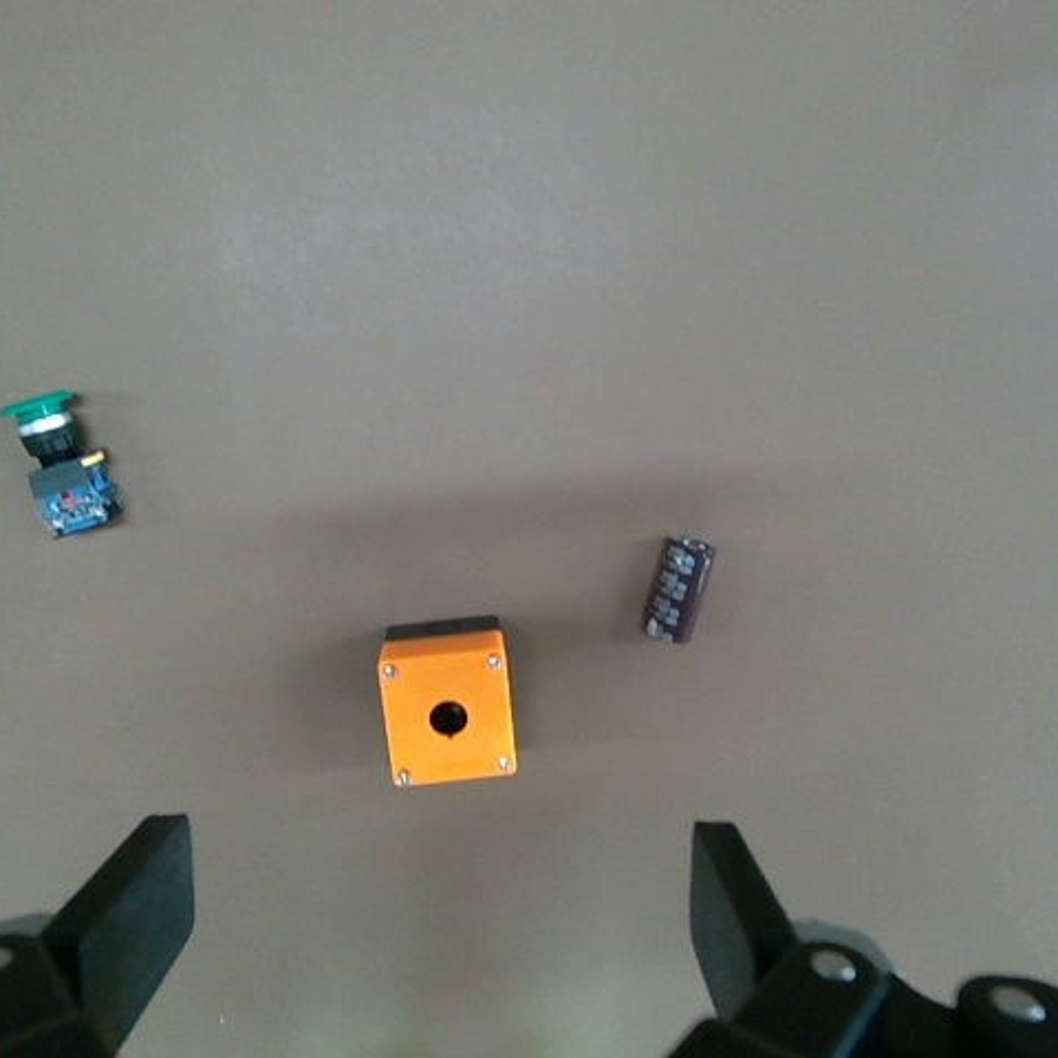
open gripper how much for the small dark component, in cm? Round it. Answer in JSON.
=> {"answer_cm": 3}
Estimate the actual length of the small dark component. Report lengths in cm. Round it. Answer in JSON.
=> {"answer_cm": 7}
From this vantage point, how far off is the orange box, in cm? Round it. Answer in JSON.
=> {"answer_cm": 50}
